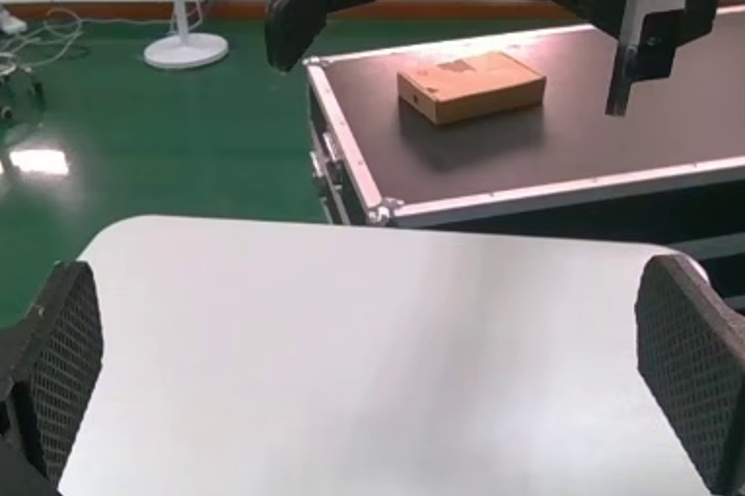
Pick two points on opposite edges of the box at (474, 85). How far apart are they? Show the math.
Real size ≈ 25.8 cm
Endpoints: (402, 102), (535, 72)
Size in the image = √((535 − 402)² + (102 − 72)²) = 136 px
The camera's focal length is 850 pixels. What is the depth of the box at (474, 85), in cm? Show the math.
Depth = focal length × real size / size in the image = 850 × 25.8 / 136 = 161.2 cm
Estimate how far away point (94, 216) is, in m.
2.198
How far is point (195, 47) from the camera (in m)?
2.992
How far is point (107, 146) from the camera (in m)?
2.528
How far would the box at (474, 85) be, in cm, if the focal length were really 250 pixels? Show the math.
Depth = focal length × real size / size in the image = 250 × 25.8 / 136 = 47.4 cm
